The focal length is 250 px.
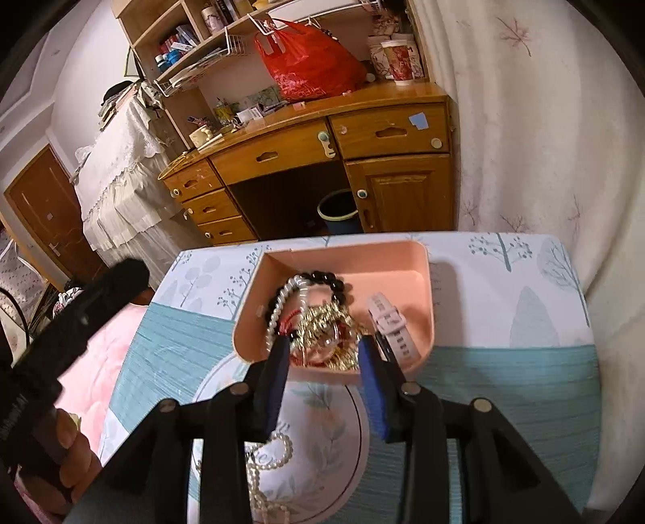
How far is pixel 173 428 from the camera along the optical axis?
55mm

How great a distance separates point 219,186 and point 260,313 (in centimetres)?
84.1

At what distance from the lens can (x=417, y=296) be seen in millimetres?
231

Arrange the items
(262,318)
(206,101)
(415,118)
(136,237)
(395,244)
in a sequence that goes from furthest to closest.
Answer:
(136,237) → (206,101) → (415,118) → (262,318) → (395,244)

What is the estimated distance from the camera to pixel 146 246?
1.214 metres

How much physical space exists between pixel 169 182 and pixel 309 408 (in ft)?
3.710

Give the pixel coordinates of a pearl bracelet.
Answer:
[278, 310]

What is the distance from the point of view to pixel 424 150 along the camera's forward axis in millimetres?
601

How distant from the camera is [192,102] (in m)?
0.943

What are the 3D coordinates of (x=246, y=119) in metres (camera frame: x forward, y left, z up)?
(0.851, 0.326, 0.668)

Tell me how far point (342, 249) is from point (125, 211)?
1.385m

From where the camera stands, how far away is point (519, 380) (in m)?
0.147

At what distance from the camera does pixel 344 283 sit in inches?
10.59

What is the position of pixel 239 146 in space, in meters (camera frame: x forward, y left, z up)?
(0.730, 0.292, 0.452)

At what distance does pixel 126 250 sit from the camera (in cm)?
129.0

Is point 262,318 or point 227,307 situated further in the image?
point 227,307

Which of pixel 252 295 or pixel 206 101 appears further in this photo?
pixel 206 101

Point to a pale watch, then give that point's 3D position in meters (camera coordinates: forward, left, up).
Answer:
[393, 327], at (0.164, -0.048, -0.034)

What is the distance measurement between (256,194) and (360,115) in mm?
644

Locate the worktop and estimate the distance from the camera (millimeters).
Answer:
(504, 355), 166 millimeters

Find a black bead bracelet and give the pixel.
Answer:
(327, 280)
